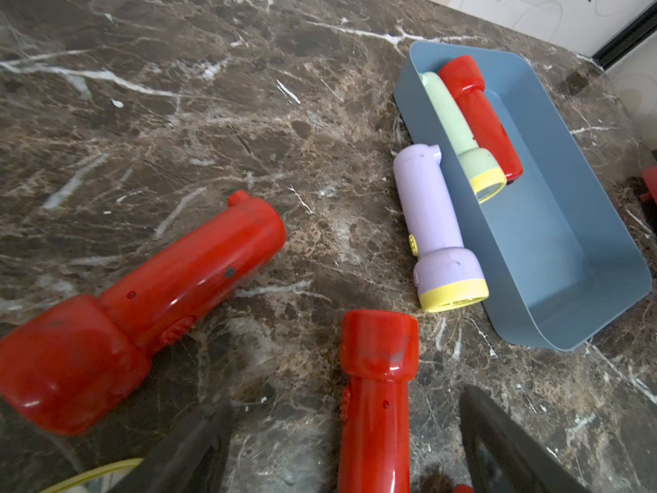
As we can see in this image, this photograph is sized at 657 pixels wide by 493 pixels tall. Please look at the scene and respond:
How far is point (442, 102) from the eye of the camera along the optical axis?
0.237 meters

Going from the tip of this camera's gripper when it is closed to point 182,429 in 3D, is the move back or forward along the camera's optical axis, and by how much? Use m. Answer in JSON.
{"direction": "back", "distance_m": 0.019}

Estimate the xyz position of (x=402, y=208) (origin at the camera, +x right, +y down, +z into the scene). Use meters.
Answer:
(0.060, -0.028, 0.217)

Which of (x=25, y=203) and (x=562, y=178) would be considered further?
(x=562, y=178)

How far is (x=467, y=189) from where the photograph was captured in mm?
209

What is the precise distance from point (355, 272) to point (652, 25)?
0.744m

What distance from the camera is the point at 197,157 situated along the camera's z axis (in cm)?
19.3

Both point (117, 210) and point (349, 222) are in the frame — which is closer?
point (117, 210)

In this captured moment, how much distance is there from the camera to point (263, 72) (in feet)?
0.772

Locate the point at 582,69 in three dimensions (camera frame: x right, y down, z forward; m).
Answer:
(0.454, -0.296, 0.461)

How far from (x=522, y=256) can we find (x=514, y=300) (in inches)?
3.52

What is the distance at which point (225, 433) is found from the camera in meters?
0.093

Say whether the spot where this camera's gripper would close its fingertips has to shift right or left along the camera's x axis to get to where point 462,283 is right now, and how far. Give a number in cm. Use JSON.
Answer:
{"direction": "right", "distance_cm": 8.0}

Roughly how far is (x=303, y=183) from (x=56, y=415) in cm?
16.7

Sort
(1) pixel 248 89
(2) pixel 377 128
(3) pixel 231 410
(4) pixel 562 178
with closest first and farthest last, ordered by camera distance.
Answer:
1. (3) pixel 231 410
2. (1) pixel 248 89
3. (2) pixel 377 128
4. (4) pixel 562 178

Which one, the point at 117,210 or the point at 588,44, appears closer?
the point at 117,210

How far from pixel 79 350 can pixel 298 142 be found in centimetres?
17.5

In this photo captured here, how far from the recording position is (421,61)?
10.31 inches

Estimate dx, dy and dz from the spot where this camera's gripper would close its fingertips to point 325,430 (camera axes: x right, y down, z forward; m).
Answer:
(-0.007, 0.050, 0.066)

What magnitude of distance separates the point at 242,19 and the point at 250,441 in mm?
302

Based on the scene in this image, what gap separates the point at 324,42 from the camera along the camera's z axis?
0.271 metres

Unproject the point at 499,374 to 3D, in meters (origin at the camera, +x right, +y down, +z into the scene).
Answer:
(0.134, 0.094, 0.208)

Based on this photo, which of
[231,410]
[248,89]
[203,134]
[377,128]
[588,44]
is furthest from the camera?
[588,44]

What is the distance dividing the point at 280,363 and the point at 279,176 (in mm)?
121

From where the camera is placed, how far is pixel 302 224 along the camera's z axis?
0.200m

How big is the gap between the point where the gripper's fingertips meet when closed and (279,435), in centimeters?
8.2

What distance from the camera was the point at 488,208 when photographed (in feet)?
0.859
